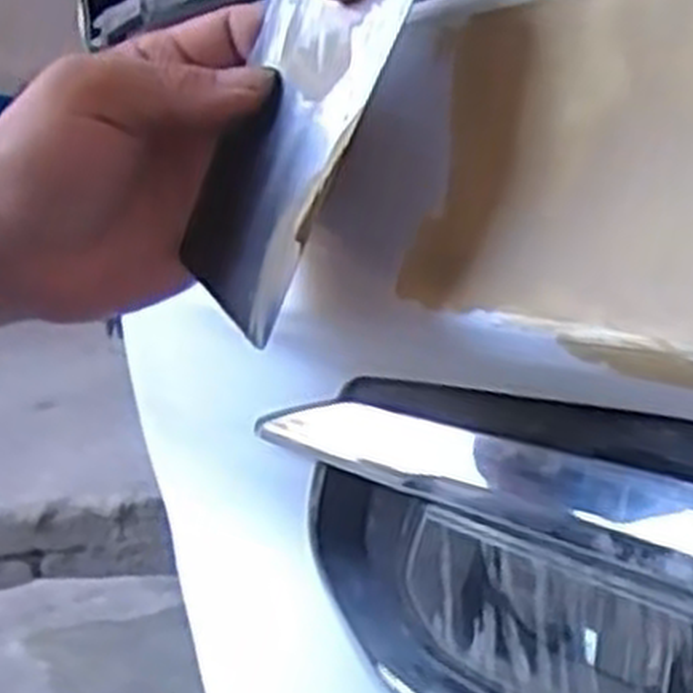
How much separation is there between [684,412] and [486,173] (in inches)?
3.64

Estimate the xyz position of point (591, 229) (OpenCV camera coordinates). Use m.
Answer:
(0.063, -0.030, 0.292)

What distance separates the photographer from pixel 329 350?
42.4cm

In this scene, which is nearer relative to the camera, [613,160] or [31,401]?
[613,160]

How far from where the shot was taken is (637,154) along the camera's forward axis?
0.943ft

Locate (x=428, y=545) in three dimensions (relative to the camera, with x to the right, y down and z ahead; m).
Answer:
(0.030, 0.072, 0.417)

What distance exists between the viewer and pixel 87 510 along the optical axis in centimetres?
153.0

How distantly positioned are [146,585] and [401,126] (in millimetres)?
965

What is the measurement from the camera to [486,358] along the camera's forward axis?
0.34 m

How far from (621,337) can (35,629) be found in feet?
3.34

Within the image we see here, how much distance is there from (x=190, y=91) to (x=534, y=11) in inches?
4.11

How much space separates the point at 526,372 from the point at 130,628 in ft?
3.00

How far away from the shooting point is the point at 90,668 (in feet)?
3.60

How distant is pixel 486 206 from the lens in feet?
1.09

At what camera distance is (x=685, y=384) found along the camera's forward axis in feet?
0.88

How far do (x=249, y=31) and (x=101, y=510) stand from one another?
4.038 ft

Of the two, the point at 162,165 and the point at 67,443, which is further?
the point at 67,443

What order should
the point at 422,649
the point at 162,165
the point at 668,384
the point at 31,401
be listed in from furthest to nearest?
the point at 31,401 → the point at 422,649 → the point at 162,165 → the point at 668,384

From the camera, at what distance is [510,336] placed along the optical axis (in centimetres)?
31.6

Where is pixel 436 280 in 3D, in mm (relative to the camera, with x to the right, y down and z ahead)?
(27, -20, 342)

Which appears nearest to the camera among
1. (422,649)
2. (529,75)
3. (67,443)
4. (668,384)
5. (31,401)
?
(668,384)

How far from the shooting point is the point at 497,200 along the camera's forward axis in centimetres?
32.9

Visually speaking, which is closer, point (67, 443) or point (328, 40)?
point (328, 40)
